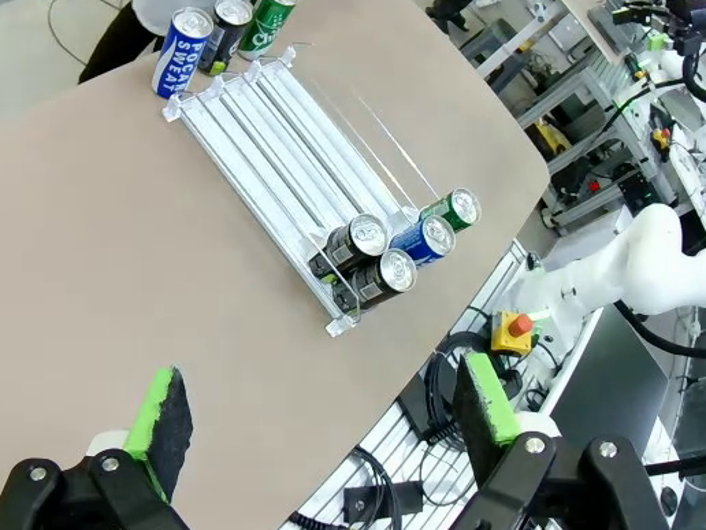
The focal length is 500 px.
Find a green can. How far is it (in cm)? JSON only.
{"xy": [459, 207], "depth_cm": 61.4}
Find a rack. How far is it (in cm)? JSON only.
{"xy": [304, 180], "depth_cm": 69.8}
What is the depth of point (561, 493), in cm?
8.9
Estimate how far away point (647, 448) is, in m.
0.938
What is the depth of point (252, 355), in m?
0.583
